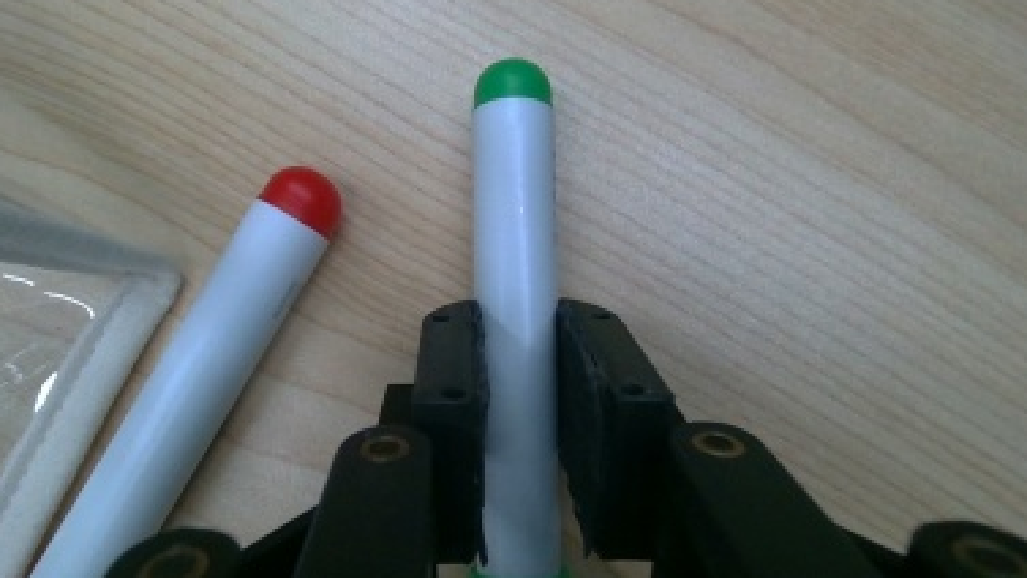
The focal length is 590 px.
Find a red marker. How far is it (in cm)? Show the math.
Location: (183, 402)
Opposite edges: (143, 393), (213, 435)
Apparent size = √((213 - 143)² + (435 - 393)²) = 82 px
Physical size ≈ 1.4 cm
Distance from the camera = focal length × physical size / apparent size = 590 × 1.4 / 82 = 10.1 cm
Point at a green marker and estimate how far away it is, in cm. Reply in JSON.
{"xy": [516, 320], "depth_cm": 8.5}
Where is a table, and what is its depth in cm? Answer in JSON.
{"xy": [775, 186], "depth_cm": 11.3}
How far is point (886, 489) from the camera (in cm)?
10.6
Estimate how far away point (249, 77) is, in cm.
12.1
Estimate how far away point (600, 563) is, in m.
0.109
